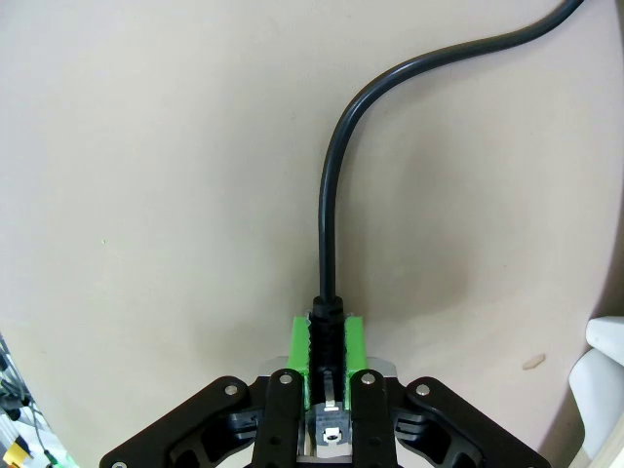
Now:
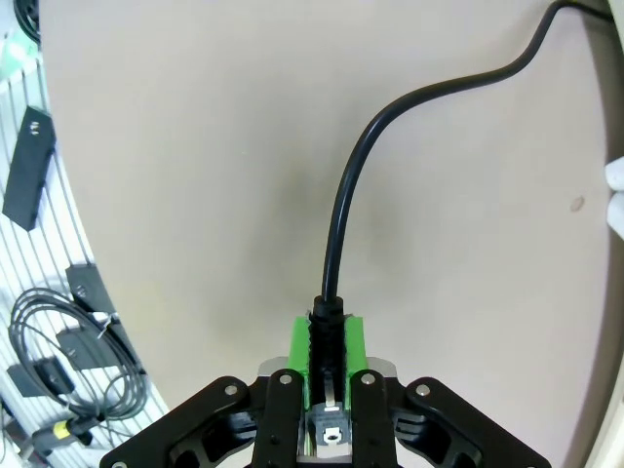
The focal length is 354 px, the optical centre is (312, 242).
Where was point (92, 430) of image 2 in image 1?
[20, 409]
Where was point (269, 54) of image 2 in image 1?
[137, 123]
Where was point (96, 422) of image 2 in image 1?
[21, 405]
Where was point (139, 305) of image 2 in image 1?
[25, 355]
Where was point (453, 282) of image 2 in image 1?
hidden
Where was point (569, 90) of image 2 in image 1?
[575, 223]
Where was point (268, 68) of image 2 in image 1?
[133, 143]
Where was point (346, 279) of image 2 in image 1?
hidden
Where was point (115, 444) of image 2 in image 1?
[42, 423]
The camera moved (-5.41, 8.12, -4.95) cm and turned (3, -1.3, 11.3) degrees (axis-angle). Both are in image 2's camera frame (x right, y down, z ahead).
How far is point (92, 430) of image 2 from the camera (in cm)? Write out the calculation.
In image 1: (20, 409)
Lens distortion: too large to triangulate
Depth by eye ≈ 45.4 cm
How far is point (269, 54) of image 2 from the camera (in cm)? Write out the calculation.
In image 1: (137, 123)
Lens distortion: too large to triangulate
Depth by eye ≈ 18.5 cm
